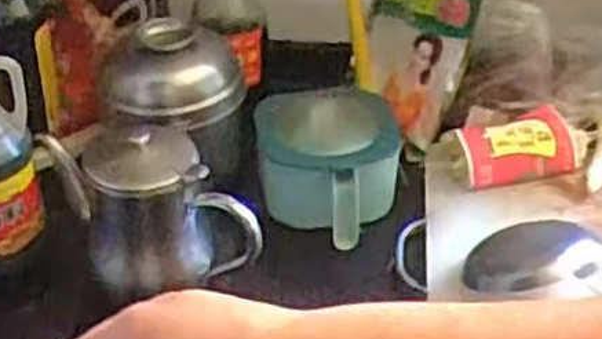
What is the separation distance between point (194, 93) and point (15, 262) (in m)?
0.216

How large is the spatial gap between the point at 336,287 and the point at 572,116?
0.949 feet

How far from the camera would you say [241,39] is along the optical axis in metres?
0.974

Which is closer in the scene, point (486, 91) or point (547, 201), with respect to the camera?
point (547, 201)

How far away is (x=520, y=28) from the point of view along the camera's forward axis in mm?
969

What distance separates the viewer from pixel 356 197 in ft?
2.842

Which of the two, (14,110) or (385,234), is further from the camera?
(385,234)

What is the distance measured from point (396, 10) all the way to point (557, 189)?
256 mm

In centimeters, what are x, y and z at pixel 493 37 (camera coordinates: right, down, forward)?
(18.5, -12.6, 97.5)

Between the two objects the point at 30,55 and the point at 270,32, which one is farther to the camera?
the point at 270,32

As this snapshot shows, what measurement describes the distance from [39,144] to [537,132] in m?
0.450

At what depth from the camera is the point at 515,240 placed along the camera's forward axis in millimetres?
789

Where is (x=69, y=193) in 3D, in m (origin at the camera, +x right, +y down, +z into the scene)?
(-0.199, 0.021, 0.836)

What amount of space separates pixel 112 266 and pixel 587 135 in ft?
1.539

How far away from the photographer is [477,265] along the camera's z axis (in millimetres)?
795

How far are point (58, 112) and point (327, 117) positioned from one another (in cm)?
26.1

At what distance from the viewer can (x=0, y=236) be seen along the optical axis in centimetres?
80.4

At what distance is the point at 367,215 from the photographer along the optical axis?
2.952ft

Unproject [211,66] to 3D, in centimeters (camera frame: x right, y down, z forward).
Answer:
(-8.0, -9.2, 88.5)

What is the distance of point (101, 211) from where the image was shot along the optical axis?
777mm

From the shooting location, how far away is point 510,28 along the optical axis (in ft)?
3.175

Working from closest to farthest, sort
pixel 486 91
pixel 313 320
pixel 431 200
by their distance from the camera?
pixel 313 320, pixel 431 200, pixel 486 91

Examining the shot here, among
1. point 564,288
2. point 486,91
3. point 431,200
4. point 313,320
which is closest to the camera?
point 313,320
